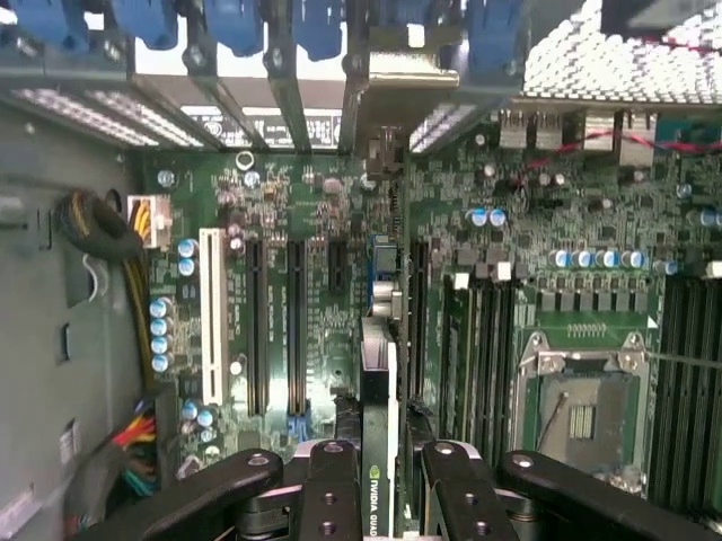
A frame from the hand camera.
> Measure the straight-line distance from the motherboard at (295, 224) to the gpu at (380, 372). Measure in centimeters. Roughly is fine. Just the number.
12
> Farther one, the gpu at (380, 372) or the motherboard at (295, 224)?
motherboard
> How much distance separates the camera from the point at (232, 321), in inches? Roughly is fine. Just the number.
9
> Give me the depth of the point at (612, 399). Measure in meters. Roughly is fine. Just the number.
0.24
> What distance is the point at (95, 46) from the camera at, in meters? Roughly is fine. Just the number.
0.11
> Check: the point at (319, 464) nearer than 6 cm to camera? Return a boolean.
False
